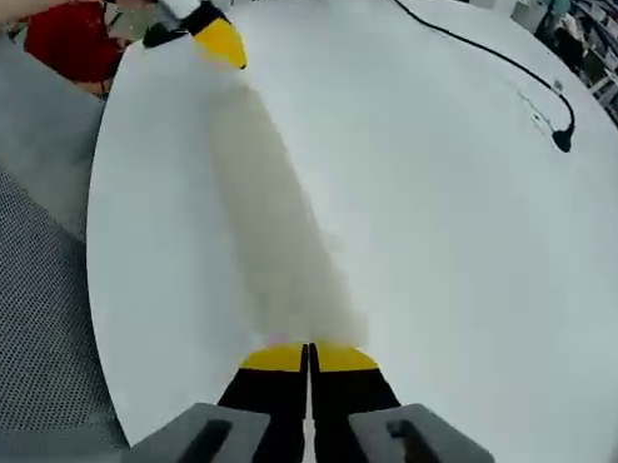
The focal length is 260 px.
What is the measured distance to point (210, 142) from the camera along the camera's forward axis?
8.83 inches

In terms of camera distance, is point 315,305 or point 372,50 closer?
point 315,305

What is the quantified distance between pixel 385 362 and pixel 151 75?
1.434ft

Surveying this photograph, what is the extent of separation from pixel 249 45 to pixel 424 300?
372 mm

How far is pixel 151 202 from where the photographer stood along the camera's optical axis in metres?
0.201

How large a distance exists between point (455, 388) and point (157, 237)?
0.257 metres

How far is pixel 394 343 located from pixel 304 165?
0.152 metres

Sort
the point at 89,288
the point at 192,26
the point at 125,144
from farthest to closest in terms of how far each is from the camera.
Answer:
the point at 125,144
the point at 89,288
the point at 192,26

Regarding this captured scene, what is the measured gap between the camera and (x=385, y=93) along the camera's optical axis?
25.2 centimetres

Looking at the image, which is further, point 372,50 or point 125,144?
point 372,50

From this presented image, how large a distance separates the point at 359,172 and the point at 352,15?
355 millimetres

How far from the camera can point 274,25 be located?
0.324m

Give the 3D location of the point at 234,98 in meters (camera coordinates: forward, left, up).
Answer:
(0.249, 0.079, 0.142)

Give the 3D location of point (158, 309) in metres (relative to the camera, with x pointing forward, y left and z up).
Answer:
(0.167, 0.111, -0.059)

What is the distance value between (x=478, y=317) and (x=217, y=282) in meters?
0.196

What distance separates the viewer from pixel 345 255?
18.3 cm

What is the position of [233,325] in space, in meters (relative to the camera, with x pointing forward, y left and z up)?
(0.164, 0.050, -0.064)

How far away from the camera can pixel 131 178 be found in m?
0.213

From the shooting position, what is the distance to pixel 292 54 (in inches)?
11.14

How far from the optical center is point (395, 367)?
153mm

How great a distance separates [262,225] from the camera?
0.190m

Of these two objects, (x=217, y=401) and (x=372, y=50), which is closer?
(x=217, y=401)

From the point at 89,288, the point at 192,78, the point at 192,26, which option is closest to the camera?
the point at 192,26
